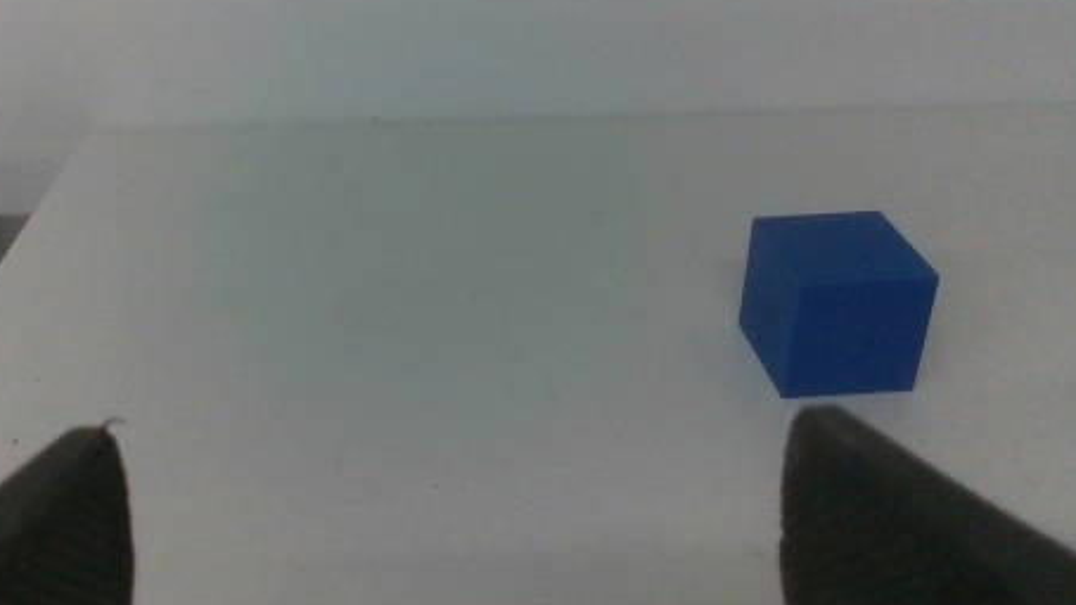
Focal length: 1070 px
How wide does the blue cube measure? Roughly is fine.

Approx. 70 mm

What's the range from the camera to the blue cube? Roughly is fine.

Approx. 379 mm

